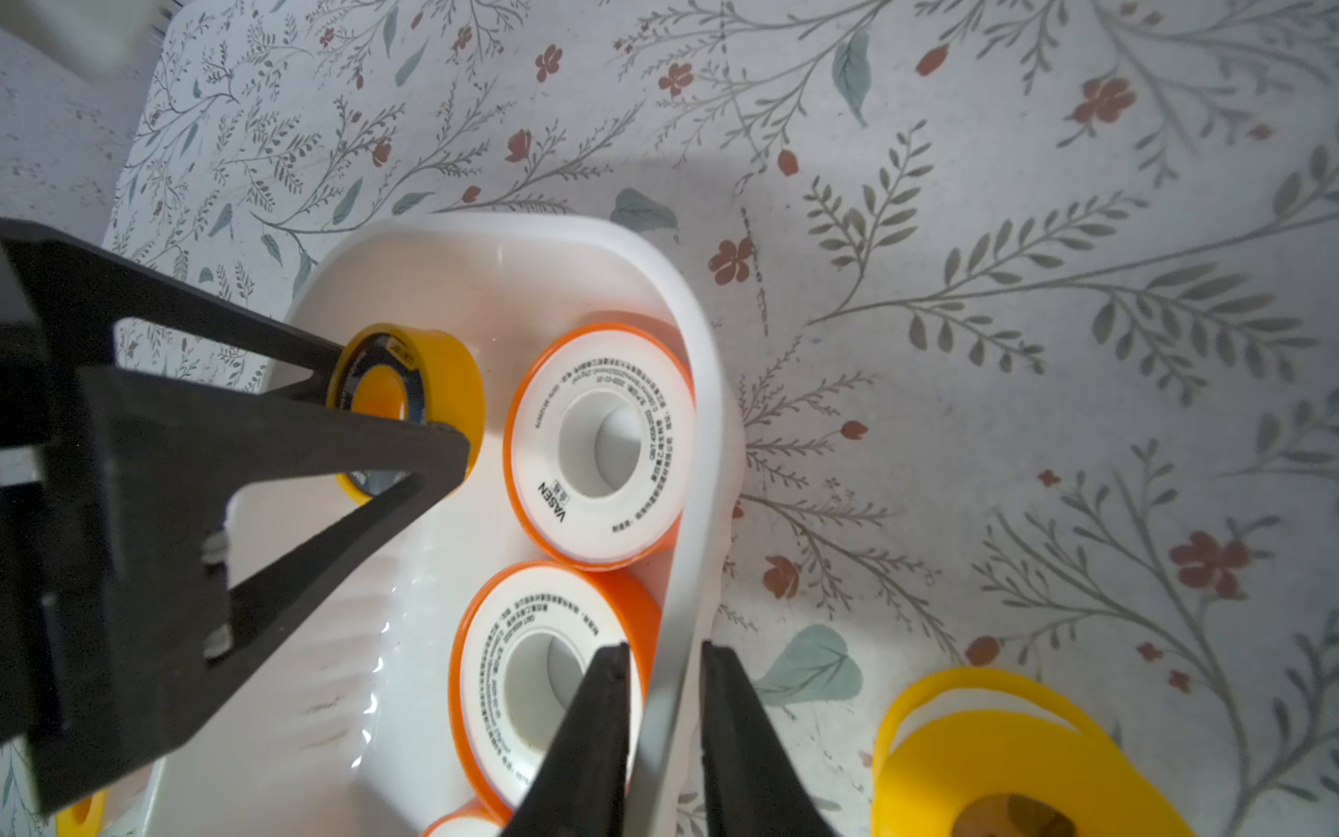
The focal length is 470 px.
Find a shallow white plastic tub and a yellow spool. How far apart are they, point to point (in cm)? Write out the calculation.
Shallow white plastic tub: at (323, 754), depth ≈ 19.0 cm
Yellow spool: at (406, 373), depth ≈ 13.5 cm
Difference across the image ≈ 15.5 cm
Depth difference = 19.0 - 13.5 = 5.5 cm
Total distance = sqrt(difference across the image^2 + depth difference^2) = sqrt(15.5^2 + 5.5^2) = 16.4 cm
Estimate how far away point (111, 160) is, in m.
0.481
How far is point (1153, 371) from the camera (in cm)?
11.7
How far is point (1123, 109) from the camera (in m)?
0.128
